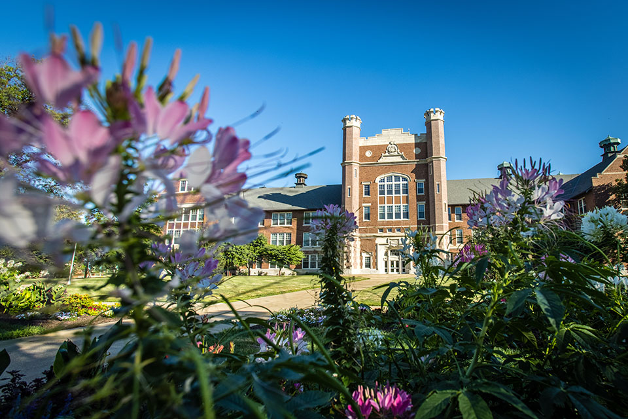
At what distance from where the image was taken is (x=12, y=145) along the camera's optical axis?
1.20 feet

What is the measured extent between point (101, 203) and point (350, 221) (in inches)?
43.9

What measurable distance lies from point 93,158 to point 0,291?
318 inches

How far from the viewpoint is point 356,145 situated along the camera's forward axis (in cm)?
2844

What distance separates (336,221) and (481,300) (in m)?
0.71

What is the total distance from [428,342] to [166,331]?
1.62 metres

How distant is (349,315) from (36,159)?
37.6 inches

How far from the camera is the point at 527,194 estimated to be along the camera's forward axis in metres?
1.28

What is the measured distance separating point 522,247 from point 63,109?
1410 millimetres

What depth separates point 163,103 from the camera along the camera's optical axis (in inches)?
19.3

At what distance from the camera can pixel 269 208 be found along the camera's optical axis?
107 feet

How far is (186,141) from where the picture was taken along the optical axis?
48 centimetres

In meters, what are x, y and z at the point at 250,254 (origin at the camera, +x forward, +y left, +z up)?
(27.06, 5.27, -3.74)

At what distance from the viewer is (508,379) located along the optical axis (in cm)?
113

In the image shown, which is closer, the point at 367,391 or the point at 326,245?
the point at 367,391

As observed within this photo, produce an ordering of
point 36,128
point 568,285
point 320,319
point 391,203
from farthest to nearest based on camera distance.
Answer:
point 391,203, point 320,319, point 568,285, point 36,128

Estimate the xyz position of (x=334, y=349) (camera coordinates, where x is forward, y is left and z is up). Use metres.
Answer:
(1.09, -0.07, -0.47)

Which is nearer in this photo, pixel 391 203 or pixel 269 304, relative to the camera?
pixel 269 304

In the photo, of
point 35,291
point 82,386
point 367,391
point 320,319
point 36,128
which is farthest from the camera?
point 35,291

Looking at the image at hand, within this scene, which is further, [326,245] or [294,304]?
[294,304]

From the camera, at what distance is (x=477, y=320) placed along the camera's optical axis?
5.12 ft

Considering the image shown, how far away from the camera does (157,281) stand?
0.46 metres

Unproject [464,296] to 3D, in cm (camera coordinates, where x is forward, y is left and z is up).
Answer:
(164, -76, -44)
